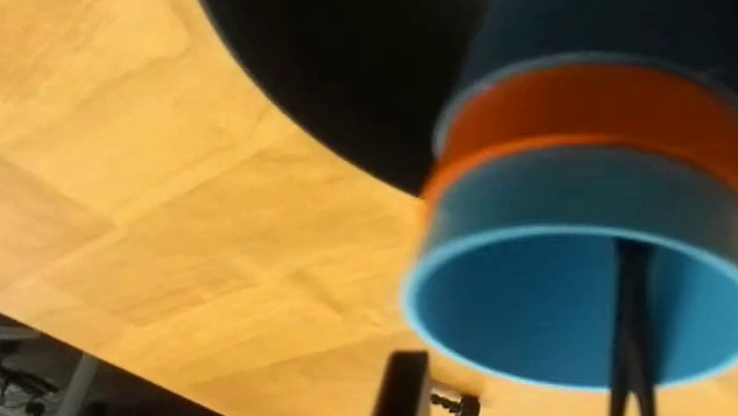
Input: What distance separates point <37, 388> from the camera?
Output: 353.4 centimetres
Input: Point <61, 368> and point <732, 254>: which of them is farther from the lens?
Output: point <61, 368>
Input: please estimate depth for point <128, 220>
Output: 48.6 centimetres
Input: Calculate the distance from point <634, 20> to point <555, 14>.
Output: 1.5 centimetres
